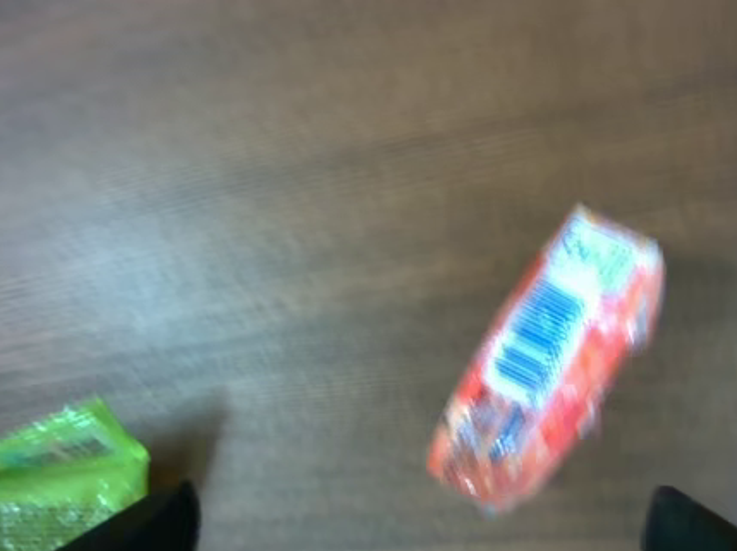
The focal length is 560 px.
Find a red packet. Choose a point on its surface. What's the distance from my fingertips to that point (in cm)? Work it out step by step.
Where the fingertips would meet: at (419, 512), depth ≈ 9.5 cm
Red packet: at (572, 325), depth ≈ 12.7 cm
Ahead = object depth - fingertip depth = 12.7 - 9.5 = 3.2 cm
Right of the fingertips ≈ 3.5 cm
Down from the fingertips ≈ -3.1 cm
Straight-line distance = sqrt(ahead^2 + right^2 + down^2) = sqrt(3.2^2 + 3.5^2 + (-3.1)^2) = 5.7 cm
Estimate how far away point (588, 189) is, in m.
0.18
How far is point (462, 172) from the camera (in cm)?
19.2
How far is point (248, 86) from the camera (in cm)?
21.3
